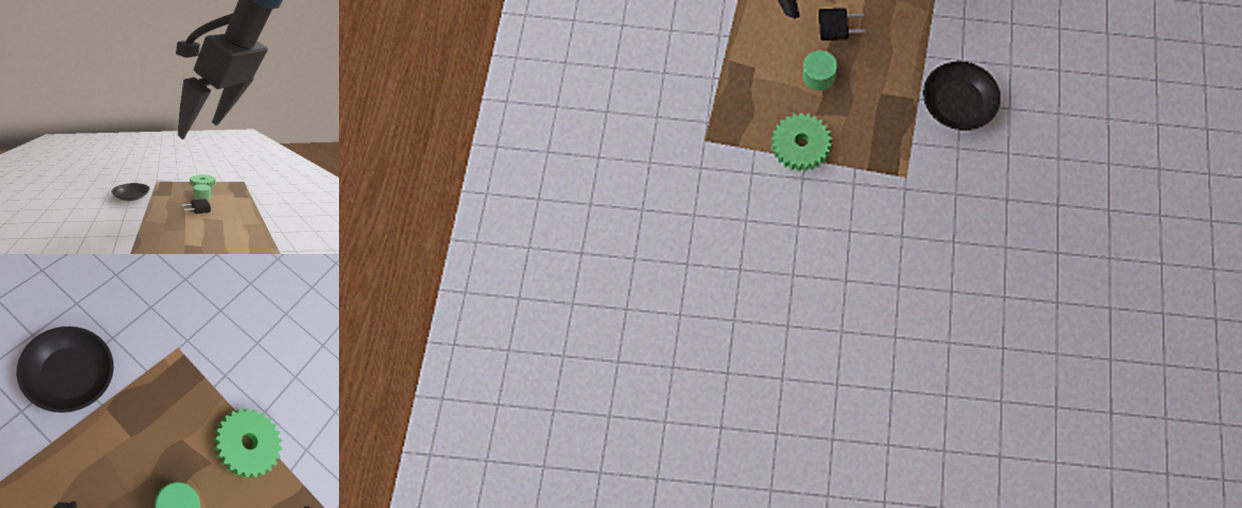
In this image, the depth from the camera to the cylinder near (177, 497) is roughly 24 cm.
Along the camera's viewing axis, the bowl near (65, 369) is 29 cm out.
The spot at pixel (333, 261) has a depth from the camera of 36 cm.
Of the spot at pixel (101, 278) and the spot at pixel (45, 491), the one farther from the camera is the spot at pixel (101, 278).
